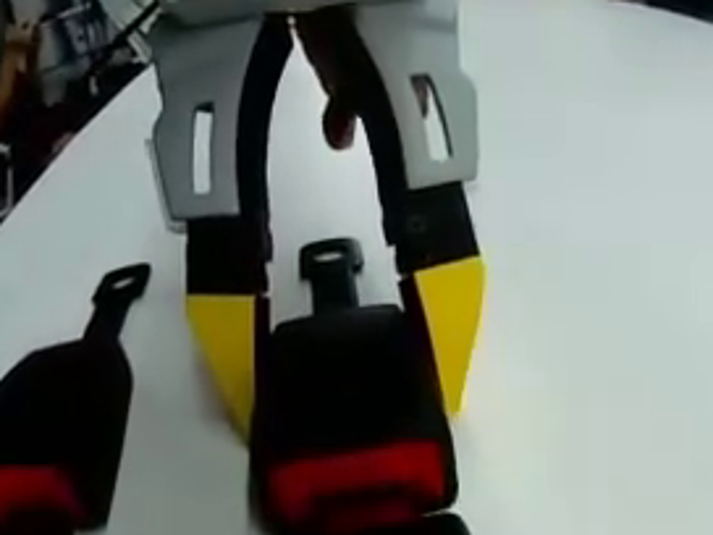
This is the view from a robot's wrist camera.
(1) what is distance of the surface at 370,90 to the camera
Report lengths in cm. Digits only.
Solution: 16.2
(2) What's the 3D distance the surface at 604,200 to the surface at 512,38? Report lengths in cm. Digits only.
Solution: 51.3
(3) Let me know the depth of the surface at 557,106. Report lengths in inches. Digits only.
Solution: 16.3
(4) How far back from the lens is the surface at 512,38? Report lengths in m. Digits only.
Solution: 0.693
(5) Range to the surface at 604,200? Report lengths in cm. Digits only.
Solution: 27.1
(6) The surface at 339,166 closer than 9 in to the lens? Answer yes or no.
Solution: No.
